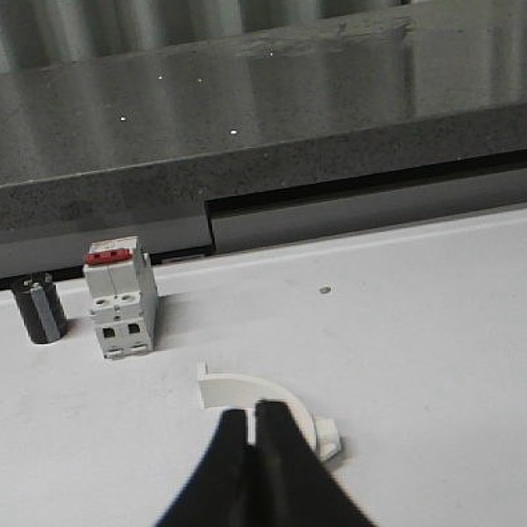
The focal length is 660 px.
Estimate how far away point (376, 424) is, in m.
0.367
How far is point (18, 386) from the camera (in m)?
0.453
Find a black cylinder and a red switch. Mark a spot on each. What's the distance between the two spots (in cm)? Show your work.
Black cylinder: pixel (40, 310), depth ≈ 48.2 cm
Red switch: pixel (110, 256), depth ≈ 45.0 cm
Gap in the image plane ≈ 6.9 cm
Depth gap = 48.2 - 45.0 = 3.2 cm
Total distance = √(gap in the image plane² + depth gap²) = √(6.9² + 3.2²) = 7.6 cm
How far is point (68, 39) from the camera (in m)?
1.030
